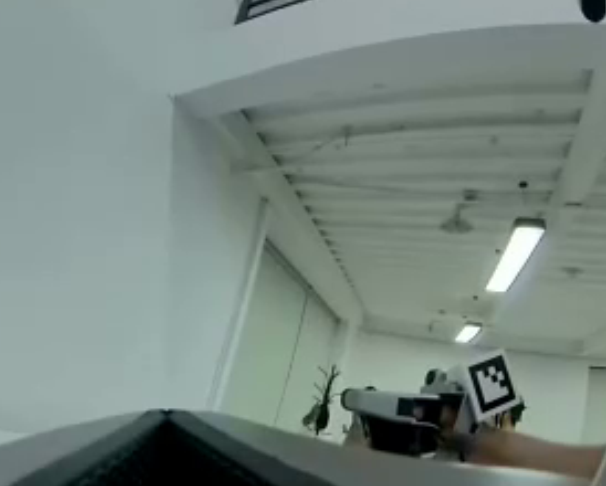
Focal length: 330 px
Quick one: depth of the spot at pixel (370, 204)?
2.88 m
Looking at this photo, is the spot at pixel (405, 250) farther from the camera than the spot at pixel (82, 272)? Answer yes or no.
yes
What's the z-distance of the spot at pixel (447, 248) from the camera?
3.40 m
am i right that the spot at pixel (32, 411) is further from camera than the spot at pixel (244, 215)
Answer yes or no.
no
